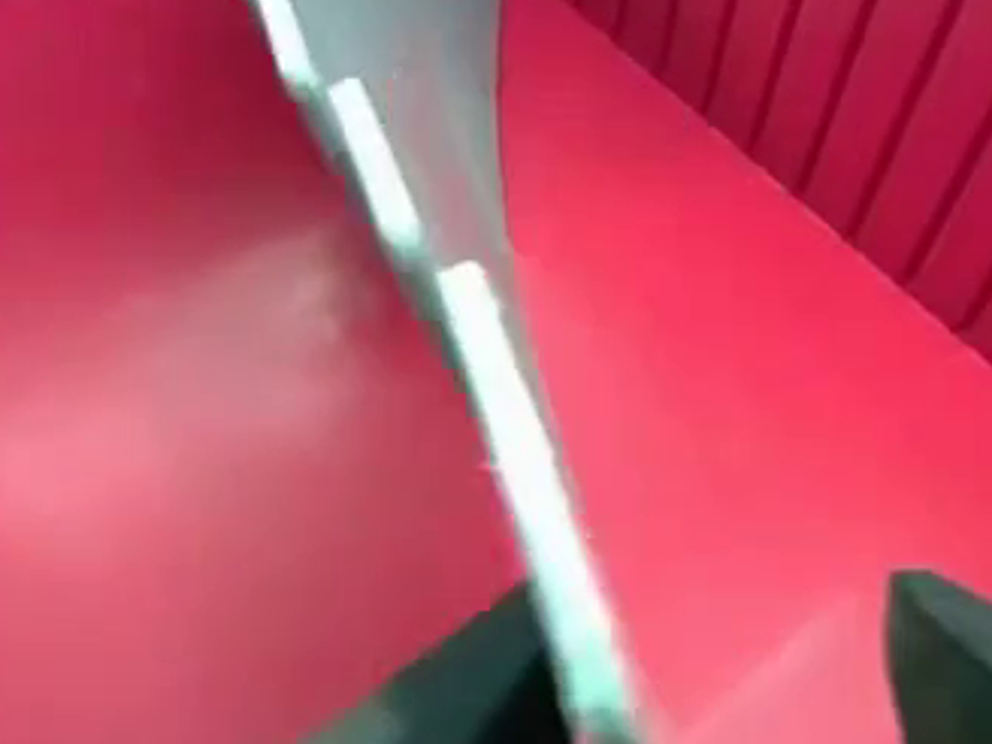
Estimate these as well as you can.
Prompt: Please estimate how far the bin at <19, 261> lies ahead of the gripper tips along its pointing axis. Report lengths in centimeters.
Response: 23.7

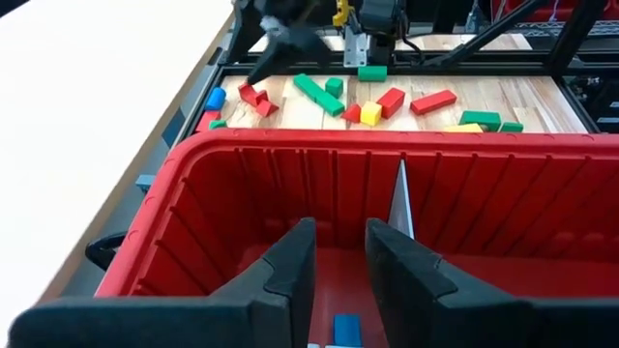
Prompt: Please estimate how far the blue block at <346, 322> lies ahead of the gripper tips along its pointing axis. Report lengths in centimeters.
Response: 17.0

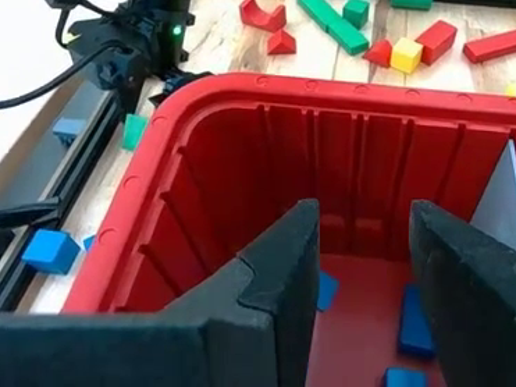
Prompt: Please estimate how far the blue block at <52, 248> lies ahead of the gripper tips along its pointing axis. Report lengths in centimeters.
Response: 24.6

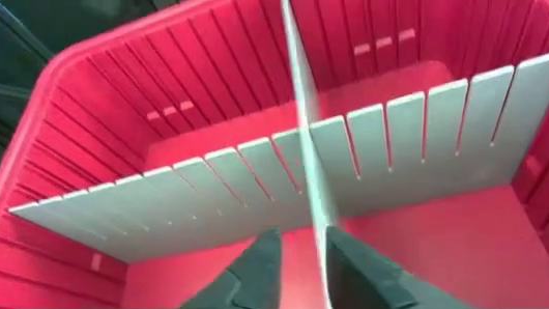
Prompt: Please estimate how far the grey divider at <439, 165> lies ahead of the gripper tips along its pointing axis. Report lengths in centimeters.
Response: 22.7

